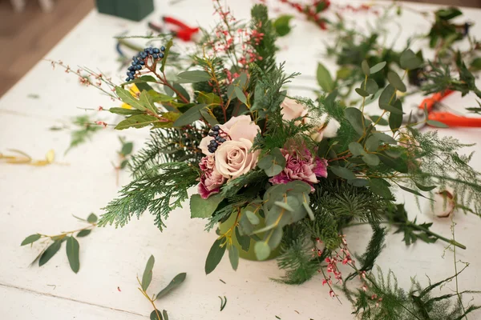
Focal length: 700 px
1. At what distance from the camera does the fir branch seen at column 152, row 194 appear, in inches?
33.7 in.
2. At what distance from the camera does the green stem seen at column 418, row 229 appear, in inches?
39.4 in.
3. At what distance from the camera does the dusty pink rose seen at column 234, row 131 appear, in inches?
33.4 in.
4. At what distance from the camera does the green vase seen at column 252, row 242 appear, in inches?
37.0 in.
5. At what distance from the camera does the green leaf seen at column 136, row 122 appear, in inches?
33.6 in.
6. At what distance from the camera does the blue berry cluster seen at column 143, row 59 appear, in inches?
32.8 in.
